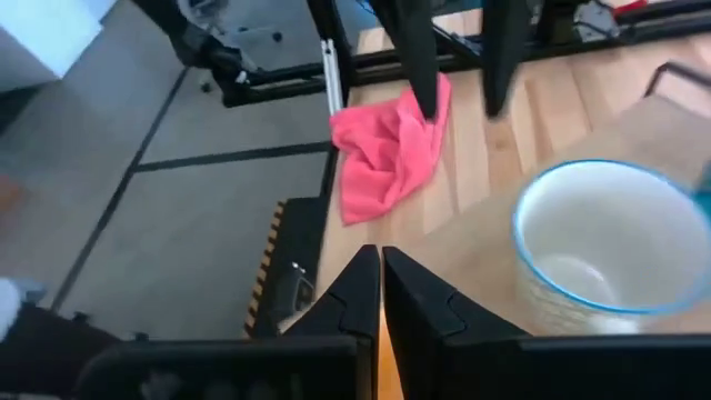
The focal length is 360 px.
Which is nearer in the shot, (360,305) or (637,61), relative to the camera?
(360,305)

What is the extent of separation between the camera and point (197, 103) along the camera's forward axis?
2.407 meters

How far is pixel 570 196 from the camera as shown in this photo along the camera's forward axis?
0.660 ft

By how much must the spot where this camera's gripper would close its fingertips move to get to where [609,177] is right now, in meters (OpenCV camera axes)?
(0.122, -0.030, 0.076)

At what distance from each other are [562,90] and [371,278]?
0.599 m

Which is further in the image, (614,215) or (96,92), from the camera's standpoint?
(96,92)

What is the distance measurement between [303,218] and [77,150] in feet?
6.393

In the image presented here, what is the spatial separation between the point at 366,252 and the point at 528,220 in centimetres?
14.8

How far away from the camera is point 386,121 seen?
58.7cm

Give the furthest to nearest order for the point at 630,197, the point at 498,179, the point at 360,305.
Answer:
the point at 498,179, the point at 630,197, the point at 360,305

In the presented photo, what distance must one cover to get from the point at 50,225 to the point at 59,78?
6.018 ft

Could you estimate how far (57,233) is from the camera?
80.89 inches

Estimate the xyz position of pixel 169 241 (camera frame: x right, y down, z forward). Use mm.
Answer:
(-901, 203, 1772)

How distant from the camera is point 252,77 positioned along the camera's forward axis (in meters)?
0.756

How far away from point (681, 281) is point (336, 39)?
22.87 inches

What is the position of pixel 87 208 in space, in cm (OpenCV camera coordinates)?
(-156.2, 4.8, 211.0)

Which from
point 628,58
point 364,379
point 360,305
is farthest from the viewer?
point 628,58

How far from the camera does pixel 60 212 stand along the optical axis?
7.089 ft

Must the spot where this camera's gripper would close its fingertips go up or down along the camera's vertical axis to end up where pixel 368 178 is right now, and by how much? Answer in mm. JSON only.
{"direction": "up", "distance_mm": 51}

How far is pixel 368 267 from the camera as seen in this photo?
88 mm

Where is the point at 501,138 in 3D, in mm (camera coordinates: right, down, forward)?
(220, -92, 535)

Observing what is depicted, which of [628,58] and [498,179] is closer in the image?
[498,179]

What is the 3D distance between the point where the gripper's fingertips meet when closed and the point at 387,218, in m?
0.403

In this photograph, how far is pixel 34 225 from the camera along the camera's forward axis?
216.1cm

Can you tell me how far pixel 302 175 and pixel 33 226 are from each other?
1.737 m

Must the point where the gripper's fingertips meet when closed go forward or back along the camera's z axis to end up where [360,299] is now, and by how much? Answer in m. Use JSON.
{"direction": "back", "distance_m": 0.038}

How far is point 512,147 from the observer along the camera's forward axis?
0.521 metres
